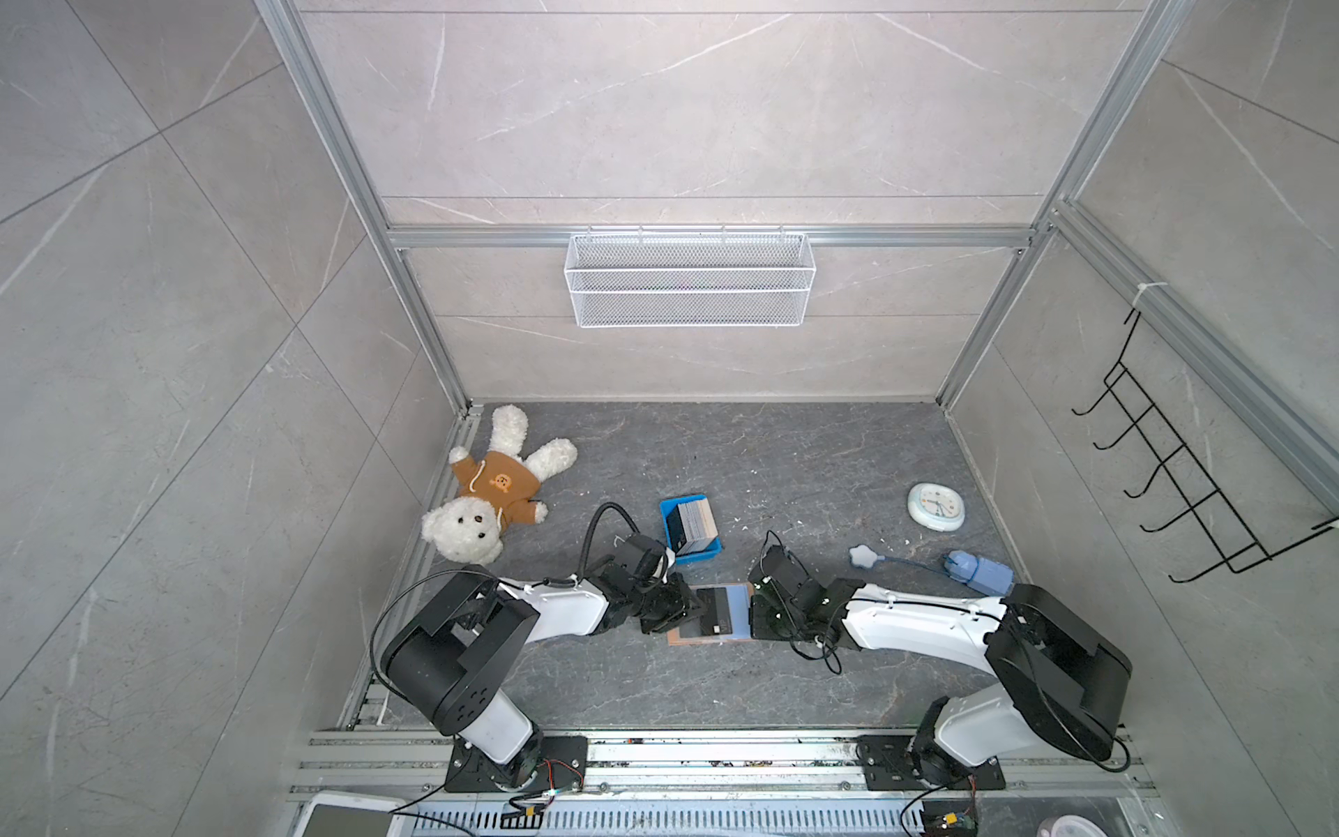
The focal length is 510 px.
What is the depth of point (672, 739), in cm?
78.2
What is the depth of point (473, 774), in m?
0.73
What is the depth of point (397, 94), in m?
0.78
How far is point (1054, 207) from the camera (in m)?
0.89
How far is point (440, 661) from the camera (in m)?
0.46
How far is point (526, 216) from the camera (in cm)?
92.2
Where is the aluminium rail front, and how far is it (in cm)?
(666, 784), 74.0 cm
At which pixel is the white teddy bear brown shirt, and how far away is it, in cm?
(497, 487), 97.4 cm
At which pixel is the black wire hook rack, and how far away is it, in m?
(1154, 433), 0.736 m
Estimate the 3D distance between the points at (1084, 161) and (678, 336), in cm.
76.3
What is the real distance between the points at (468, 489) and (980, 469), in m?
1.11
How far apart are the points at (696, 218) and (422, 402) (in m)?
0.69
